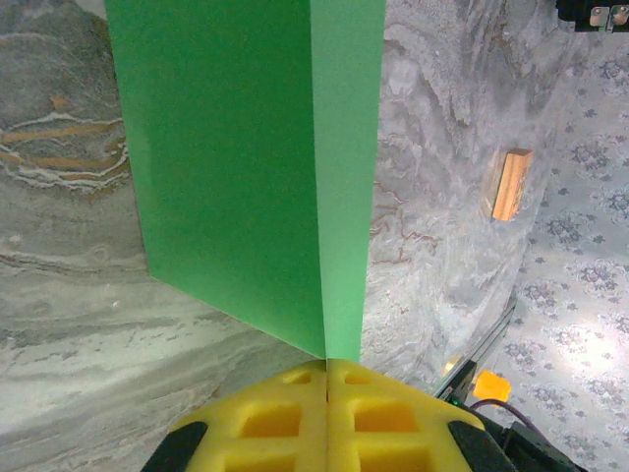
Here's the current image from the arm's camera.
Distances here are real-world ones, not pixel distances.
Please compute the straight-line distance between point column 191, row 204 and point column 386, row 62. 4.4 inches
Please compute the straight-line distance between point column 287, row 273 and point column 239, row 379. 3.5 inches
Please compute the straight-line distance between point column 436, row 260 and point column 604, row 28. 8.0 inches
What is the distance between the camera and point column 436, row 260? 10.8 inches
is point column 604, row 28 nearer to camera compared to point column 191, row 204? No
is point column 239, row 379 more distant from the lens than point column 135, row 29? Yes
